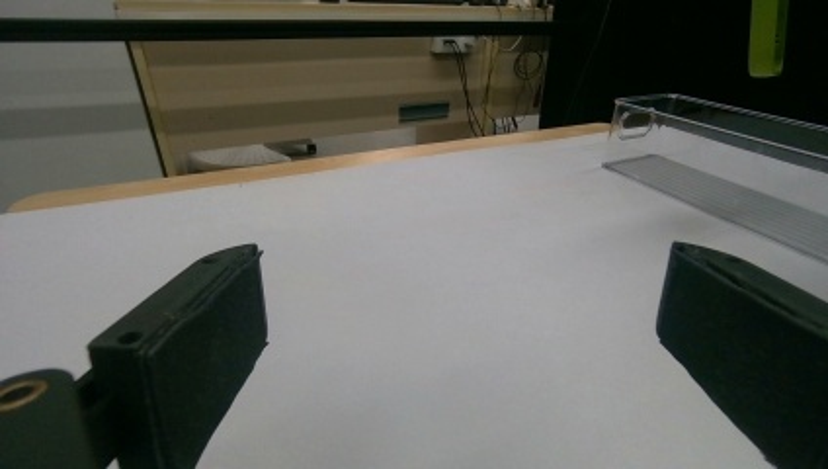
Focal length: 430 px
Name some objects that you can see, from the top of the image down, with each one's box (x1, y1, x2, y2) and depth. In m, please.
1. green plastic object: [748, 0, 789, 78], 0.286 m
2. white power outlet: [432, 37, 476, 55], 1.501 m
3. clear plastic tray: [603, 94, 828, 262], 0.335 m

